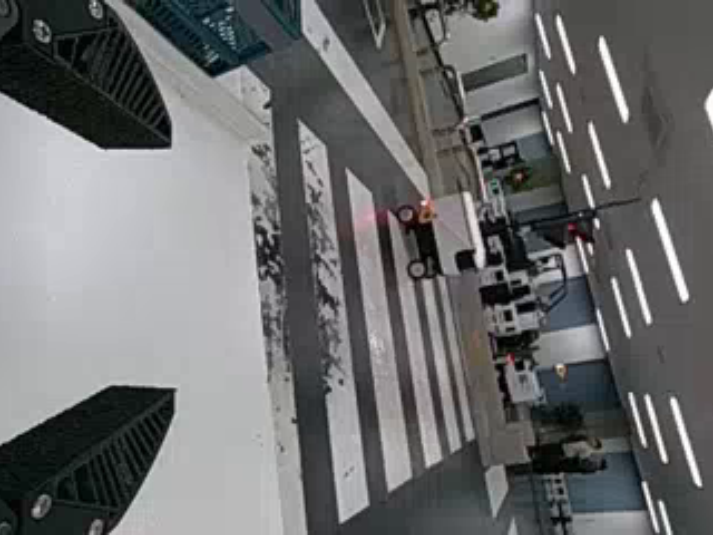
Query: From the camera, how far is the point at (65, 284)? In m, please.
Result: Its depth is about 0.40 m.
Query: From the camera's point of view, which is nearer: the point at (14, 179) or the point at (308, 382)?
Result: Pretty sure it's the point at (14, 179).
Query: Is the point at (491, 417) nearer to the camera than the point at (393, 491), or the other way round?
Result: Going with the point at (393, 491).
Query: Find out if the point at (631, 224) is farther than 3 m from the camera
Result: Yes
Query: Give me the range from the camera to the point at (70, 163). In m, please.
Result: It's roughly 0.43 m from the lens.
